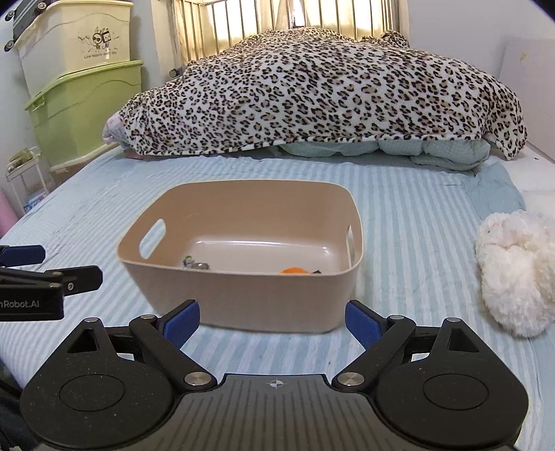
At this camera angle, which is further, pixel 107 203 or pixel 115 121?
pixel 115 121

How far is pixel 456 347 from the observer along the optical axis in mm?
73

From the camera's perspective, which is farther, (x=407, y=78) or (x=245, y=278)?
(x=407, y=78)

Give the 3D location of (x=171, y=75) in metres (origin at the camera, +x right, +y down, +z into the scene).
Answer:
(-0.668, -1.065, 1.294)

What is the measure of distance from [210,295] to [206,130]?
0.660 m

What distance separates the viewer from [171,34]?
119.1cm

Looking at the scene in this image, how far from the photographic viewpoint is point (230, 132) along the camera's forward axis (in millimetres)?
735

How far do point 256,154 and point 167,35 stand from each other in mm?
1305

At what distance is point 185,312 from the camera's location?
4.34 inches

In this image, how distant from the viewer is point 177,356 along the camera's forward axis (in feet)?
0.216

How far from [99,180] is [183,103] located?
0.422 metres

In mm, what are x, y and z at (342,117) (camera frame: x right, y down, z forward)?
(178, -342, 627)

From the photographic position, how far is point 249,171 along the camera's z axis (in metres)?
0.687

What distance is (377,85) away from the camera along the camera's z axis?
55.5 centimetres

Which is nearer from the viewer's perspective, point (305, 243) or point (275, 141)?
point (305, 243)

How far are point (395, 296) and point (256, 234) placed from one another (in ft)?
0.815

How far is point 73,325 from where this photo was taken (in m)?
0.312
